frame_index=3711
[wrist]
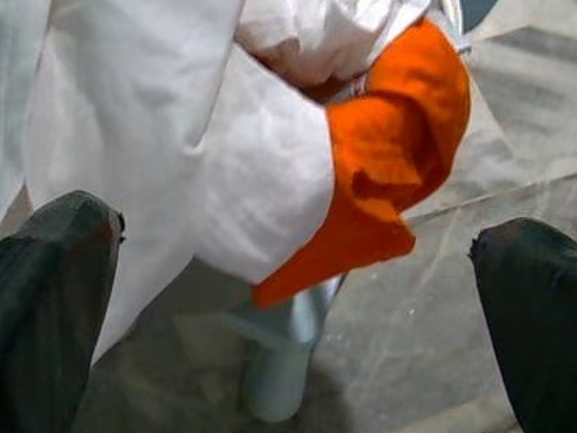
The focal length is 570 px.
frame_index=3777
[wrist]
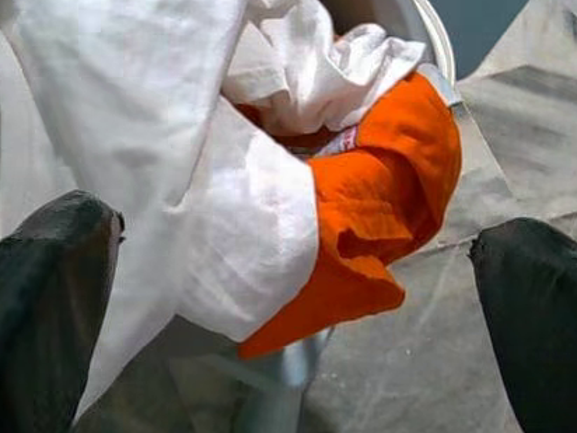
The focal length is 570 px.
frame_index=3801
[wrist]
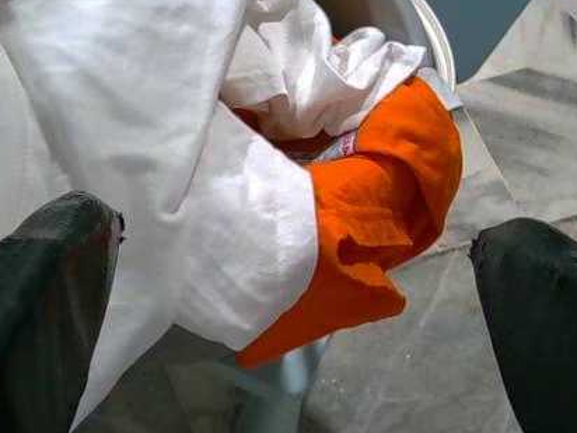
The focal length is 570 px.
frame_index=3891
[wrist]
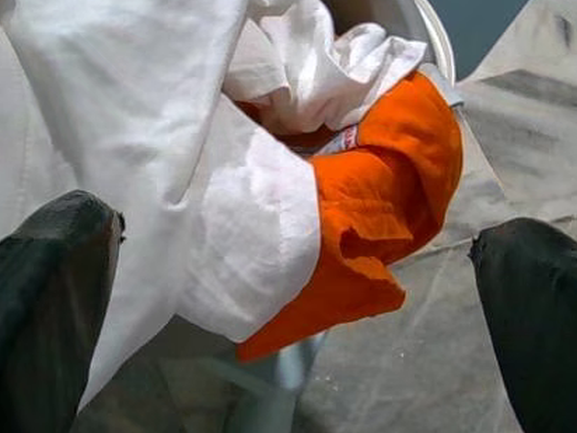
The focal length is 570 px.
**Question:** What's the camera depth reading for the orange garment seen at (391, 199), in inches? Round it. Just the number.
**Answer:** 12

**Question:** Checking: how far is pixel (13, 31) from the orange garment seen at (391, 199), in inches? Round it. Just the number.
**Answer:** 8

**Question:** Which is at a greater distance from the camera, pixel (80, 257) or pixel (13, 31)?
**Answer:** pixel (13, 31)

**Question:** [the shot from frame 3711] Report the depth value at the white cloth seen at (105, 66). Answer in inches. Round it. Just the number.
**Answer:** 10

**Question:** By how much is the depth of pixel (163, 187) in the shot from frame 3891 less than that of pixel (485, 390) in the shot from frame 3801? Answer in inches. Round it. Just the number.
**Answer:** 24

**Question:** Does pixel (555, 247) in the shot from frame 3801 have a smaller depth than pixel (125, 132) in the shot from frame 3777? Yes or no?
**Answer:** yes

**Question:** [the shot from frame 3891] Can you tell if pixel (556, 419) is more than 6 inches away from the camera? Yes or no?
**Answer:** no

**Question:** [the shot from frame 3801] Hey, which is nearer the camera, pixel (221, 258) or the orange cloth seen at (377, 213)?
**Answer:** pixel (221, 258)

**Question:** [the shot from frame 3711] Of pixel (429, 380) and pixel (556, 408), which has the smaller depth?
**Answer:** pixel (556, 408)

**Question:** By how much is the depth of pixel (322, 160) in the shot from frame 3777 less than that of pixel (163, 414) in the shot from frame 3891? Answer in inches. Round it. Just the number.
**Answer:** 18

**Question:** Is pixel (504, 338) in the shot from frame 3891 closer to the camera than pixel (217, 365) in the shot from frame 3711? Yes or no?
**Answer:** yes

